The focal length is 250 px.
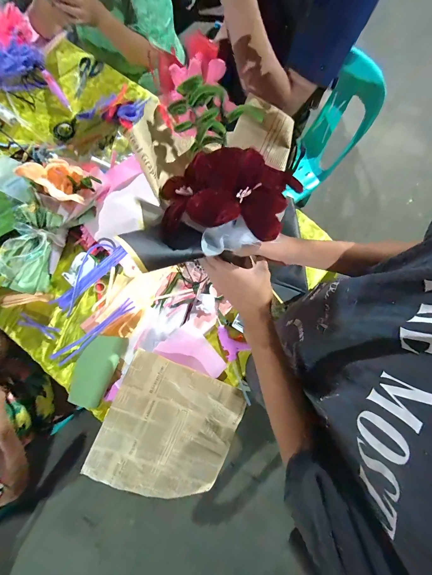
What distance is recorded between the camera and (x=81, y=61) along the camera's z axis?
0.966 metres

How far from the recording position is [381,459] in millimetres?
205

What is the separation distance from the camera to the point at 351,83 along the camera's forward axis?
3.381ft

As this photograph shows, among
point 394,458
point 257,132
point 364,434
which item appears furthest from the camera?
point 257,132

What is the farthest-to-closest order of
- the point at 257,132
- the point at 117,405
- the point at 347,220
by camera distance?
1. the point at 347,220
2. the point at 117,405
3. the point at 257,132

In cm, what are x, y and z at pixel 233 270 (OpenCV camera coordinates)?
(2.9, -2.9, 41.5)

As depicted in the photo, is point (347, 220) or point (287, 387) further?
point (347, 220)

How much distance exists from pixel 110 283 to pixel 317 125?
1.215 meters

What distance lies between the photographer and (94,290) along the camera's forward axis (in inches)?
30.56

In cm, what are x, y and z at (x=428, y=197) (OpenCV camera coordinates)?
(147.3, -62.7, 175.4)

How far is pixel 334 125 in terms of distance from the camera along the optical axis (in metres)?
1.213

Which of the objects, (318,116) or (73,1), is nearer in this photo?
(73,1)

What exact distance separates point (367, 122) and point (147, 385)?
1487 mm

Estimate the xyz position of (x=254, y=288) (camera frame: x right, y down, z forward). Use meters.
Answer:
(0.064, 0.001, 0.420)

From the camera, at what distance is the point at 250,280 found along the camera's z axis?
1.385ft

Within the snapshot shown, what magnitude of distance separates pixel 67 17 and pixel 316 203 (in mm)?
1537

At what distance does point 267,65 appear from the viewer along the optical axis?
17.19 inches

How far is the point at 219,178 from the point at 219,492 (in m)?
1.600

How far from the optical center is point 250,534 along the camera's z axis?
4.390 ft

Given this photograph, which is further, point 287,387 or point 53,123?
point 53,123

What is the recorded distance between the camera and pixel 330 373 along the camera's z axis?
0.324 meters

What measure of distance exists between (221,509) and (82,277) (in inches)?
53.97

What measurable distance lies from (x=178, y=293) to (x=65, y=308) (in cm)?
35.0
